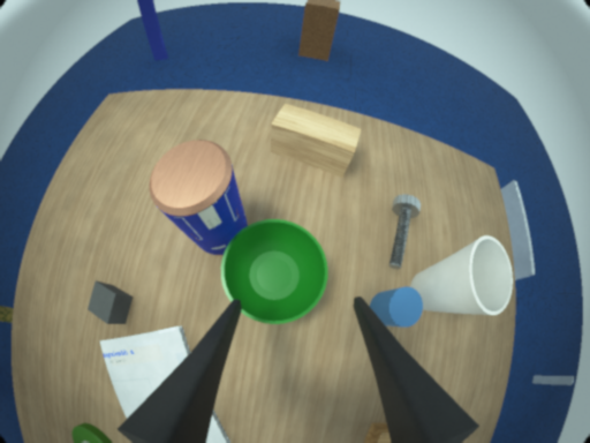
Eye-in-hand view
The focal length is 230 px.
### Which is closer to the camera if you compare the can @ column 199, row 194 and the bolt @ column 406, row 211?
can

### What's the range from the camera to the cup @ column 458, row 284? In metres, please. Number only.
0.158

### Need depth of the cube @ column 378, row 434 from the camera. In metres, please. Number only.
0.160

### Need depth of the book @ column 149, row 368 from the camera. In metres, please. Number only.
0.177

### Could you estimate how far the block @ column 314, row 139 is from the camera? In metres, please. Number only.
0.254

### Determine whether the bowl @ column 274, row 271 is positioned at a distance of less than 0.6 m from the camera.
Yes.

